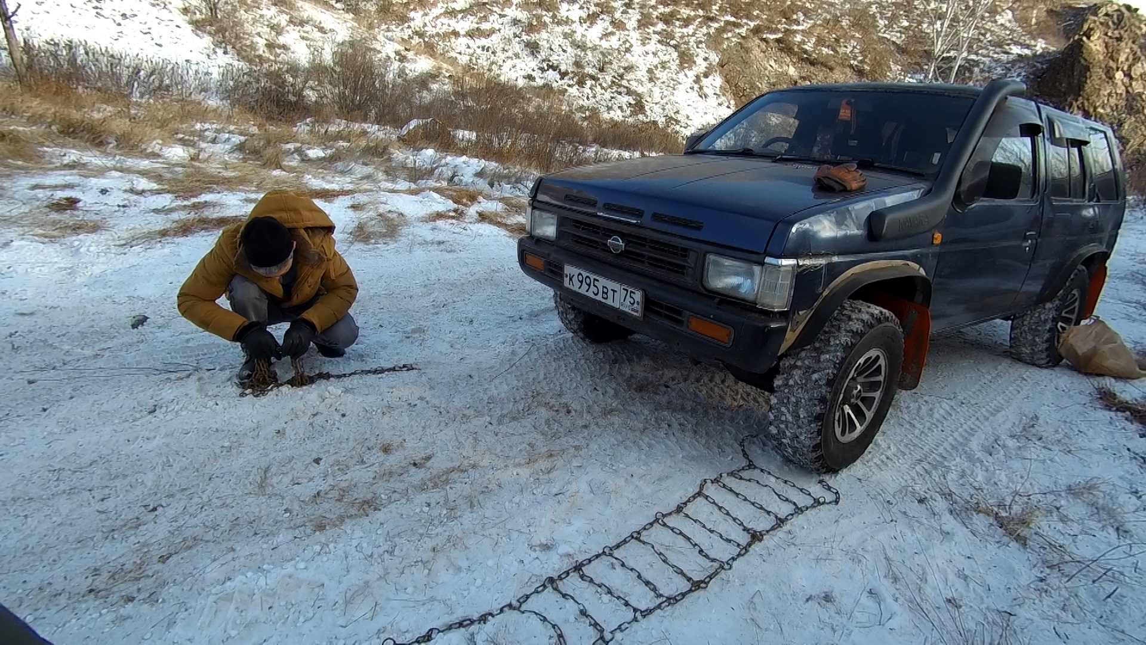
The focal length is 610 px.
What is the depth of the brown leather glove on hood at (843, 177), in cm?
274.8
